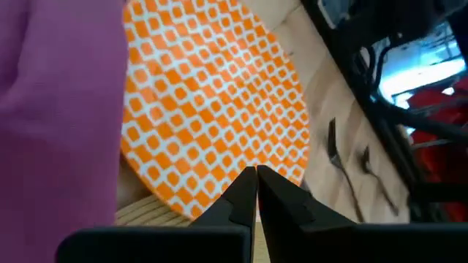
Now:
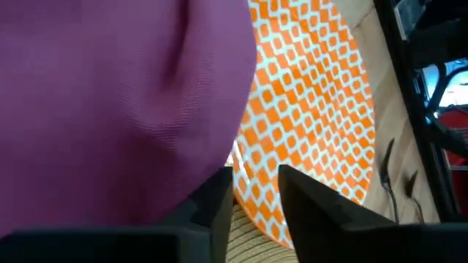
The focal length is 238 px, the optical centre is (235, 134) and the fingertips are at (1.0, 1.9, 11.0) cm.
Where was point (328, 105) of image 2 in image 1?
[254, 95]
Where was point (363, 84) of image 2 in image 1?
[288, 71]
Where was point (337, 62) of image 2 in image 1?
[259, 55]
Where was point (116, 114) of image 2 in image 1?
out of view
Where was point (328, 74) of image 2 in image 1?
[251, 67]
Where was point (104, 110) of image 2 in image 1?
out of view
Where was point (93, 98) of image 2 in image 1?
out of view
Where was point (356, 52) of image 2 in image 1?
[276, 44]
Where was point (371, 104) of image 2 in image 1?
[300, 89]
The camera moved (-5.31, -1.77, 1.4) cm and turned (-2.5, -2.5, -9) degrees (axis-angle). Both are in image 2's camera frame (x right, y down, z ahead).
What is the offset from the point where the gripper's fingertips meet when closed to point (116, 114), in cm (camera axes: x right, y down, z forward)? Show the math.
In image 1: out of view, so can't triangulate
Depth by eye ≈ 9.3 cm
Right of the camera = (x - centre x) · depth / focal length = (116 - 235) · 9.3 / 238 = -4.7 cm
Down from the camera = (y - centre y) · depth / focal length = (114 - 134) · 9.3 / 238 = -0.8 cm
Offset = (right, down, depth) - fingertips = (-4.7, -0.8, 9.3) - (1.0, 1.9, 11.0) = (-5.7, -2.7, -1.7) cm
Between the fingers? no
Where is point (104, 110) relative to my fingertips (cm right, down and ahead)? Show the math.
In image 1: out of view, so can't triangulate
Depth by eye ≈ 9.3 cm
Right of the camera = (x - centre x) · depth / focal length = (104 - 235) · 9.3 / 238 = -5.1 cm
Down from the camera = (y - centre y) · depth / focal length = (110 - 134) · 9.3 / 238 = -0.9 cm
Offset = (right, down, depth) - fingertips = (-5.1, -0.9, 9.3) - (1.0, 1.9, 11.0) = (-6.1, -2.8, -1.7) cm
Between the fingers? no
